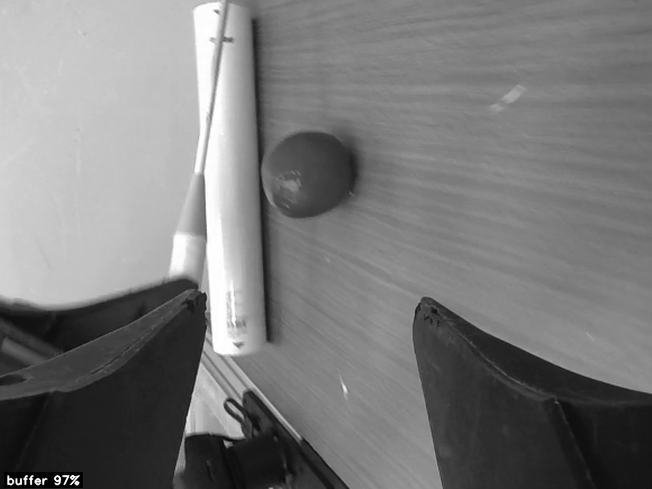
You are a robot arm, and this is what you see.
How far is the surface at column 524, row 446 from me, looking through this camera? Around 7.2 cm
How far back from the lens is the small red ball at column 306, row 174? Around 35.3 cm
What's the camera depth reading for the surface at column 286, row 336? Around 50.7 cm
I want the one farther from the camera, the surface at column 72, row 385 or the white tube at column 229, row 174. The white tube at column 229, row 174
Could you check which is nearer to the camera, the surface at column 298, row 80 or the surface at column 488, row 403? The surface at column 488, row 403
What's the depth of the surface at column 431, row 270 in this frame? Around 32.8 cm
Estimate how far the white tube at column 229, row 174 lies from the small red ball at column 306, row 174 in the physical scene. Around 16.6 cm
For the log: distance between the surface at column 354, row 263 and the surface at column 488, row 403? Around 31.1 cm
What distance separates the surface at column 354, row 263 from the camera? Around 39.8 cm
